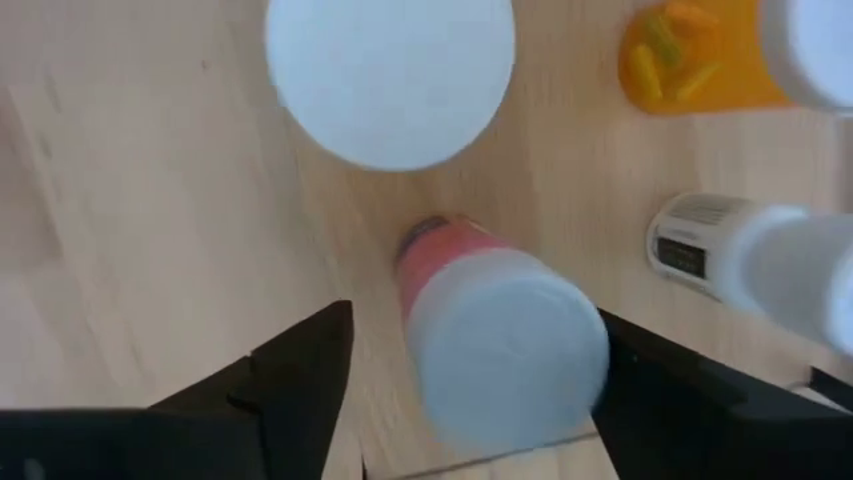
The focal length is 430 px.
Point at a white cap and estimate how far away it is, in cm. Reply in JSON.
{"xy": [508, 332], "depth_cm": 8.4}
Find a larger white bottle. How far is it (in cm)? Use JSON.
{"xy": [760, 254], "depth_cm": 12.0}
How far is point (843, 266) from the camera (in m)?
0.101
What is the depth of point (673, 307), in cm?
18.3
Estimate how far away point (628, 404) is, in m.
0.080
